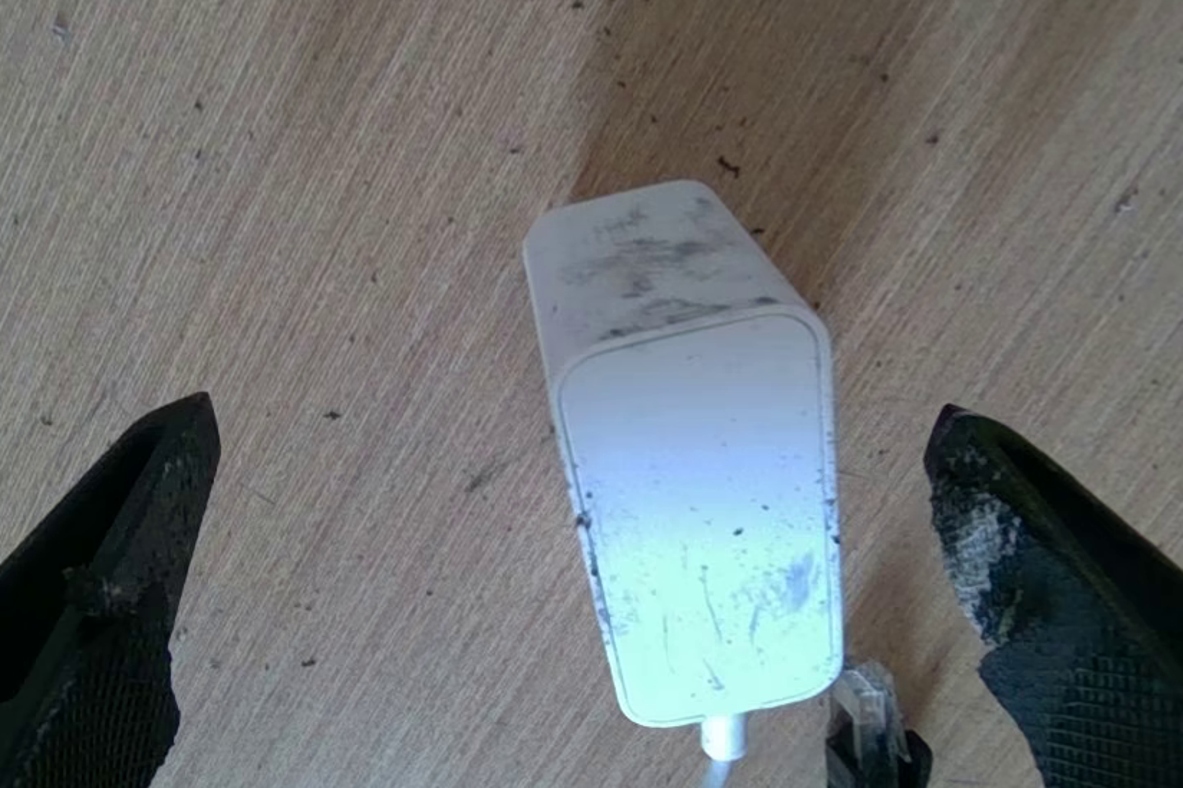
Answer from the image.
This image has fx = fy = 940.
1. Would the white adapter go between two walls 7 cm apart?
yep
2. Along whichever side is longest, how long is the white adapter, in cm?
6.7 cm
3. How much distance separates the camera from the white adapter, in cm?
9.8 cm
